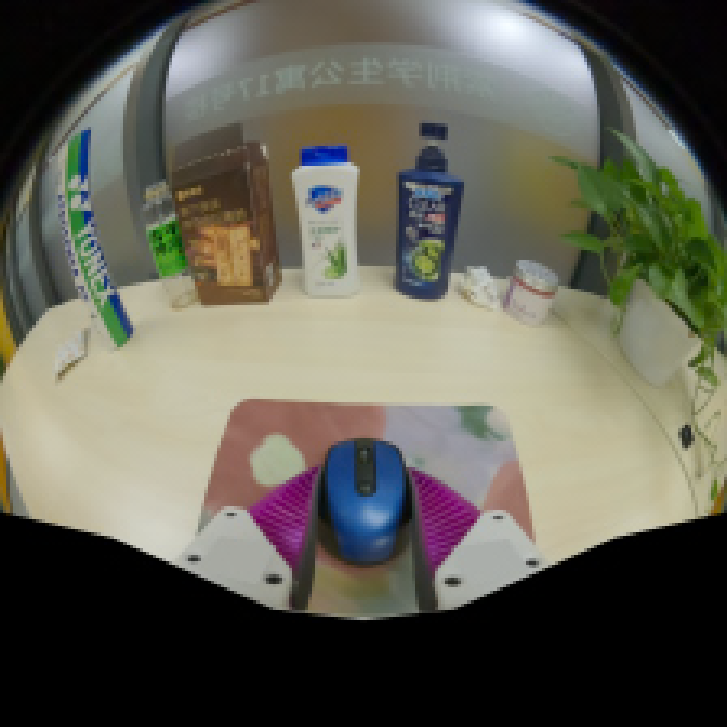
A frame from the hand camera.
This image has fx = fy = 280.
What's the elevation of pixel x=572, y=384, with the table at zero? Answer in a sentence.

Its height is 0 millimetres.

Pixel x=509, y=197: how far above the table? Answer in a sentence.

Its height is 135 millimetres.

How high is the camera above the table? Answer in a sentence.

It's 207 millimetres up.

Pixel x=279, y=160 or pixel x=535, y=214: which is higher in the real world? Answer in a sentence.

Pixel x=279, y=160 is higher.

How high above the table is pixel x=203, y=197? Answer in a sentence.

It's 167 millimetres up.

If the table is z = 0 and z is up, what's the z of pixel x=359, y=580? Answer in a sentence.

Its height is 0 millimetres.

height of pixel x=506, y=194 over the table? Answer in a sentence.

It's 140 millimetres up.

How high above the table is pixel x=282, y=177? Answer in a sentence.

It's 148 millimetres up.

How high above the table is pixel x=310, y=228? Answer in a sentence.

It's 101 millimetres up.

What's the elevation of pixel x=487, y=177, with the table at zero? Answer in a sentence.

It's 165 millimetres up.

